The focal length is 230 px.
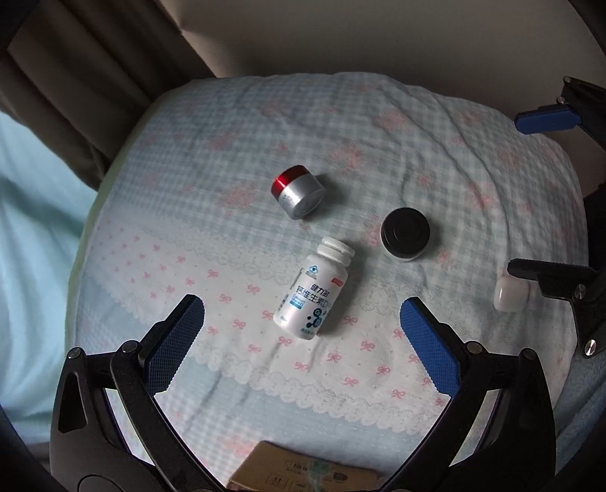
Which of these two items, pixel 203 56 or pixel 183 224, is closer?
pixel 183 224

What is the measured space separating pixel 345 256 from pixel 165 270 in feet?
0.862

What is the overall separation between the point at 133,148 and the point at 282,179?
0.413 meters

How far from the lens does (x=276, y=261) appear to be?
0.280 metres

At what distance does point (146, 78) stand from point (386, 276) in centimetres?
76.4

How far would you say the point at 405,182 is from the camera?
273 mm

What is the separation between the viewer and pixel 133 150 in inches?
15.69

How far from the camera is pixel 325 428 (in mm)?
211

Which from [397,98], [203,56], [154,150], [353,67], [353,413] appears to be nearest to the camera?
[353,413]

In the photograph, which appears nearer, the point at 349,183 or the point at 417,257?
the point at 417,257

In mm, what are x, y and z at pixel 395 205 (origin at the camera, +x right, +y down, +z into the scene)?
(111, -32, 269)

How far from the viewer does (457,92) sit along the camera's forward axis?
1.306 ft

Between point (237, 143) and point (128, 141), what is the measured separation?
36.0cm

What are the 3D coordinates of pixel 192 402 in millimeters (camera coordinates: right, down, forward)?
(-161, 246, 240)

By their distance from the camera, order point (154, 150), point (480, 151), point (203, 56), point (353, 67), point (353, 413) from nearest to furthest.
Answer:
point (353, 413) < point (480, 151) < point (154, 150) < point (353, 67) < point (203, 56)

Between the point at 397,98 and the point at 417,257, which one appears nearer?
the point at 417,257

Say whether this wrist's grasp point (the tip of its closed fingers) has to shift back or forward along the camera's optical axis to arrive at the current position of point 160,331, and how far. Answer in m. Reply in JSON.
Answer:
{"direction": "back", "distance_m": 0.055}

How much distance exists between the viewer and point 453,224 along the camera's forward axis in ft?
0.807

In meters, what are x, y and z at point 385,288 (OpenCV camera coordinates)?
(0.092, 0.064, 0.248)

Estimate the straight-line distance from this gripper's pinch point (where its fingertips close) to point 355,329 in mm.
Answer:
147

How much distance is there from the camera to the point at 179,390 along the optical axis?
247mm

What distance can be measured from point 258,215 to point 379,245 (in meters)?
0.156

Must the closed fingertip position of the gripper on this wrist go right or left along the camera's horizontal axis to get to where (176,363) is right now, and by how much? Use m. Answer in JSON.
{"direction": "left", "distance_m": 0.055}

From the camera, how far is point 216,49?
1.593 ft

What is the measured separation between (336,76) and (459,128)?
23.8 centimetres

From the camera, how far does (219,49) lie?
48.4cm

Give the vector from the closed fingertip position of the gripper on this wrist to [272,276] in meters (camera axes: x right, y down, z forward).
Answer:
(-0.037, 0.019, 0.145)
